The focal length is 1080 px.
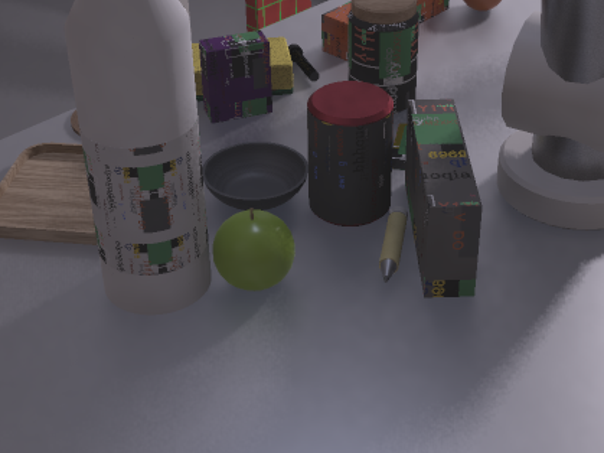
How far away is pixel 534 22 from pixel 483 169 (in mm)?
165

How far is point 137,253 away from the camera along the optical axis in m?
0.830

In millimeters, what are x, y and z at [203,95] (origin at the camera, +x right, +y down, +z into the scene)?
(-101, -135, 1114)

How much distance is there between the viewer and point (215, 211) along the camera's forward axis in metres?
0.980

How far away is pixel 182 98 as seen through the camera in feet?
2.541

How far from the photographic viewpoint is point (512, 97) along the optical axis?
918 millimetres

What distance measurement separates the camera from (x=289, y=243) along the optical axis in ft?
2.837

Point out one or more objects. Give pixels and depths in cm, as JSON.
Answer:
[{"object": "box", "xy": [441, 199], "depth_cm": 83.0}, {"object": "bottle", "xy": [139, 124], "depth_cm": 76.4}, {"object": "can", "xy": [349, 152], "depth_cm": 90.7}]

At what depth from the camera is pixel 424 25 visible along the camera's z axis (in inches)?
50.68

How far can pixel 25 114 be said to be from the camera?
112.12 inches

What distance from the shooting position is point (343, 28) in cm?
119.4

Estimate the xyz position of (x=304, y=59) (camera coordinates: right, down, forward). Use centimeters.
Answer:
(0.3, -18.3, 118.7)
